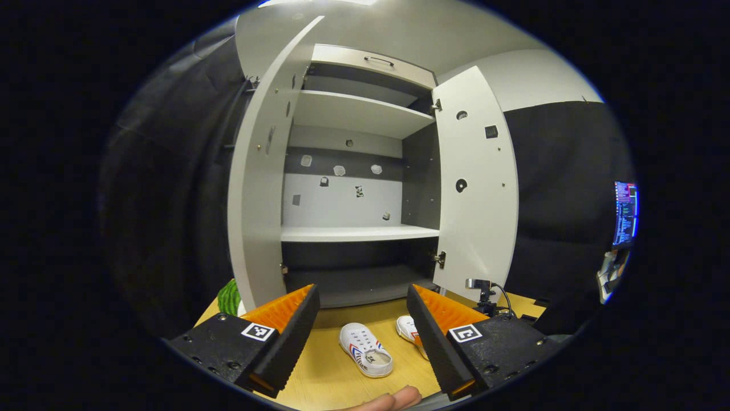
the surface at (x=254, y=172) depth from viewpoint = 6.4 inches
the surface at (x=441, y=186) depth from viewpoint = 21.0 inches
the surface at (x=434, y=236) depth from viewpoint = 20.9 inches
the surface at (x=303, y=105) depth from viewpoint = 18.0 inches
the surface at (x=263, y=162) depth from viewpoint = 7.6 inches
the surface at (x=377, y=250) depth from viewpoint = 27.2 inches
